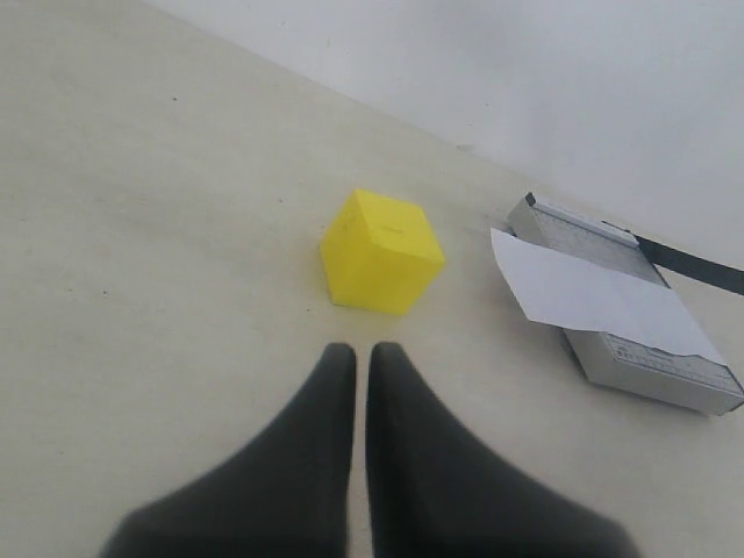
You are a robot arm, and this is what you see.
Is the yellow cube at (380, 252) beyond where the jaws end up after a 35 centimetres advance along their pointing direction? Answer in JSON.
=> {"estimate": false}
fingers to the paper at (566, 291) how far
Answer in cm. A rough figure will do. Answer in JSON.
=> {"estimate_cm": 42}
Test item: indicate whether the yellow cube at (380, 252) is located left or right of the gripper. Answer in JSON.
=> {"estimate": "right"}
